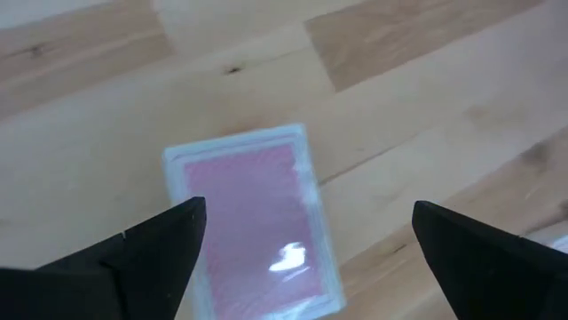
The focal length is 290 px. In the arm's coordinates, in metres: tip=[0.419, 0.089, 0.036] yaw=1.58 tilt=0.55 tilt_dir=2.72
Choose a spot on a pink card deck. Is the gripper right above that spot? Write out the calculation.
Pink card deck: at (253, 226)
Going straight down, the gripper lands at: (281, 207)
Error right in the image ≈ -0.015 m
Error up in the image ≈ -0.010 m
Image right, in the arm's axes = (cos(yaw), sin(yaw)) = (cos(1.58), sin(1.58)) = (-0.009, 1.000)
Image up, in the arm's axes = (-sin(yaw), cos(yaw)) = (-1.000, -0.009)
Move = error right × image right + error up × image up = -0.015 × (-0.009, 1.000) + (-0.010) × (-1.000, -0.009) = (0.010, -0.015) m
New position = tip + move = (0.419, 0.089) + (0.010, -0.015) = (0.429, 0.074) m
Distance to move = √(0.010² + (-0.015)²) = 0.018 m
Lined up (within 0.02 m)? 0.018 < 0.02, so yes
